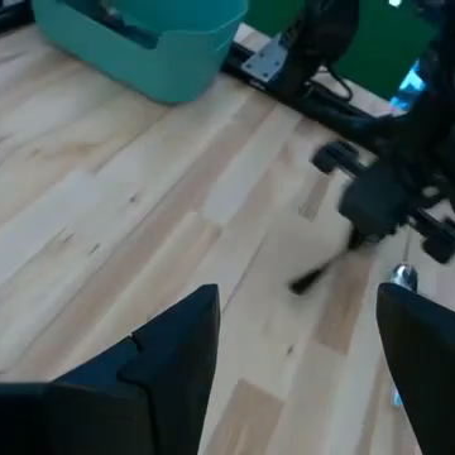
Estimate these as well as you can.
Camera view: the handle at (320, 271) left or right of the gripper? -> Right.
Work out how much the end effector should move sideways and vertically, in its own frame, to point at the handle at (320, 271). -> Right: 0.056 m; down: 0.149 m.
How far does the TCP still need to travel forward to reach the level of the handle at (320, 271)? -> 0.334 m.
